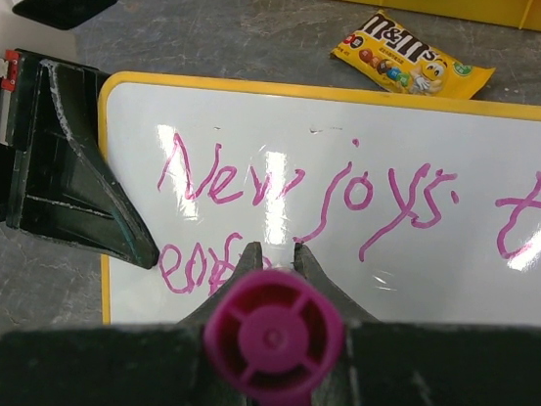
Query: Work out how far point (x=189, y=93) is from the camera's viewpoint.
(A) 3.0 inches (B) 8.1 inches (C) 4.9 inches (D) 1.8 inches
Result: B
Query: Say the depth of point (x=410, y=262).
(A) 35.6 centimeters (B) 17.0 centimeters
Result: B
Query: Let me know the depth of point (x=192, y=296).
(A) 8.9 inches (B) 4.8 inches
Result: A
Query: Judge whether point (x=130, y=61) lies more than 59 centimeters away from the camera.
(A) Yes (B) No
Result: B
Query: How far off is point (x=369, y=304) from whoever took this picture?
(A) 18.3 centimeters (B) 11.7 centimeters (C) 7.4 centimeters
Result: A
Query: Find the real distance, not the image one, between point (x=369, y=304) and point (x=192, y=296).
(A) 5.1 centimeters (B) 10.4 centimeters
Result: B
